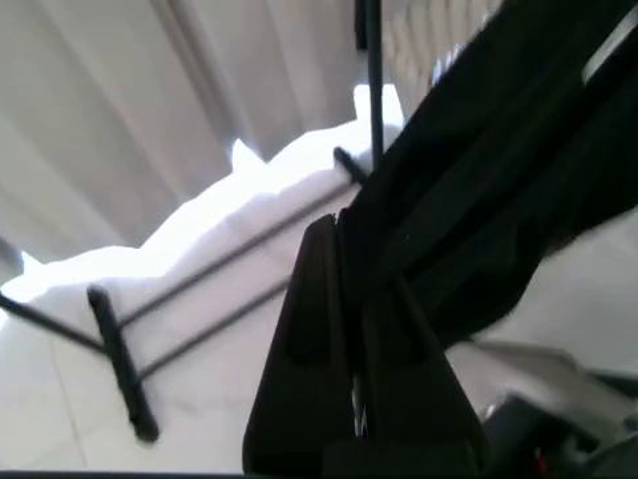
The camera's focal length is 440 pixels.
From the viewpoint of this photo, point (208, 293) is one hundred three centimetres away.
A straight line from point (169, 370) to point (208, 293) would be nineteen centimetres long.
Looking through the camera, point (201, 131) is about one hundred nine centimetres away.
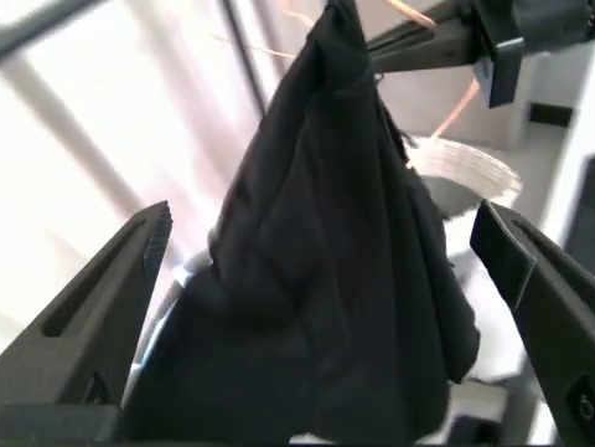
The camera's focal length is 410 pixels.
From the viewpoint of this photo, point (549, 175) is one hundred fifty-nine centimetres away.
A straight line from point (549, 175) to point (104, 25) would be one hundred sixty-one centimetres long.
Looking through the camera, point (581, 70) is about one hundred fifty-seven centimetres away.
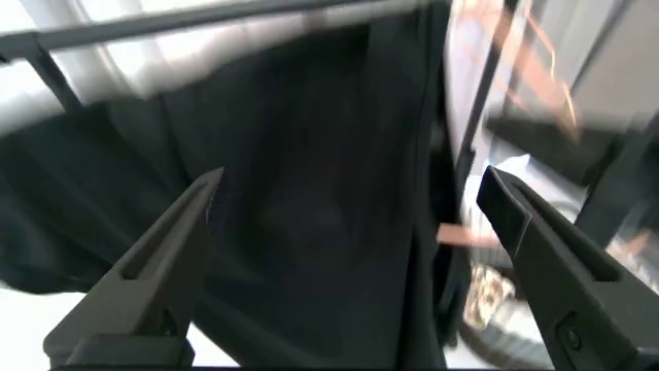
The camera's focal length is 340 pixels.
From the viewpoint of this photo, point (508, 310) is eighty-three centimetres away.
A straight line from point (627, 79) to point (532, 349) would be one hundred thirteen centimetres long.
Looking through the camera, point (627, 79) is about one hundred twenty-nine centimetres away.
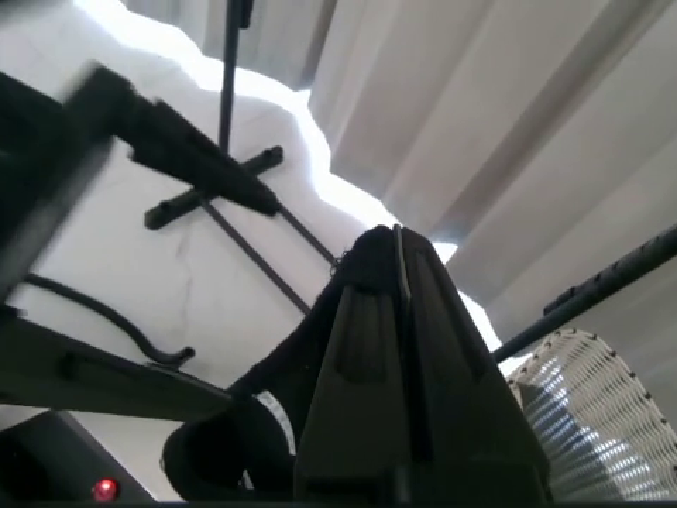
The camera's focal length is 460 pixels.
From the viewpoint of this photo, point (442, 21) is ninety-one centimetres away.
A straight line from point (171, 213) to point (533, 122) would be eighty-two centimetres long.
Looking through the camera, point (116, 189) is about one hundred five centimetres away.
